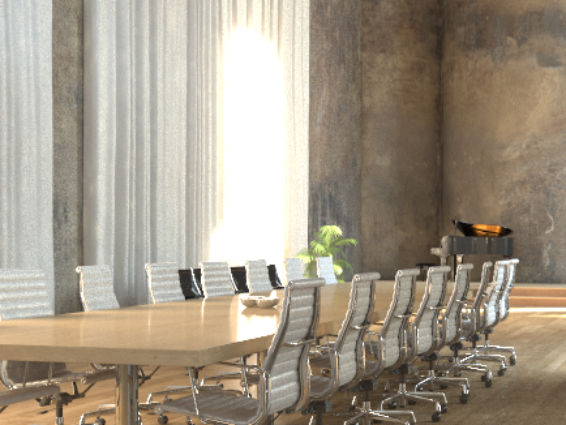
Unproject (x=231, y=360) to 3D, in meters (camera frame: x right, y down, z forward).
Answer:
(-0.50, 1.46, 11.36)

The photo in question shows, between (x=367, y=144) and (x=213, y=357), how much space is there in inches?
808

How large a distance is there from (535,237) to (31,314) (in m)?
18.1

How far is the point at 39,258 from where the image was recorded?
12714mm

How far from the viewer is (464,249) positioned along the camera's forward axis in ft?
73.1

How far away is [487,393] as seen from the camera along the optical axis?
28.9 feet

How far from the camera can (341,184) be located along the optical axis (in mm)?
23494

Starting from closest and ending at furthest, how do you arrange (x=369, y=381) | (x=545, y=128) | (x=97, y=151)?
1. (x=369, y=381)
2. (x=97, y=151)
3. (x=545, y=128)

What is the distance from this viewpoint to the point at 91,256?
45.3 ft

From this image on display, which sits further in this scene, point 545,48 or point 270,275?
point 545,48

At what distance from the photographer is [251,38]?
1834cm

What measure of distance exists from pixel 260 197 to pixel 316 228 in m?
3.45

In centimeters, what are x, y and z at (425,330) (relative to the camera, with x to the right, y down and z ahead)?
(96, 80, 769)

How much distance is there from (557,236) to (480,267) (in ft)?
5.99

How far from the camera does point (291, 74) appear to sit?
20.2m

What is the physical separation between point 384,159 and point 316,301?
20.0 metres

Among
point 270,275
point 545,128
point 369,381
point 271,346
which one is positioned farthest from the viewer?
point 545,128

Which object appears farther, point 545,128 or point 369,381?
point 545,128

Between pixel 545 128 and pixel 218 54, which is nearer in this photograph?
pixel 218 54

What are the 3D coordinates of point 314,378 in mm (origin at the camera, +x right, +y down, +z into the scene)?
(172, 896, 6156)

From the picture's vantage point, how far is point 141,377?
7165 mm

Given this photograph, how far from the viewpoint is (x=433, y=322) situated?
25.6 feet

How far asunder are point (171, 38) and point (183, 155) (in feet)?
5.15
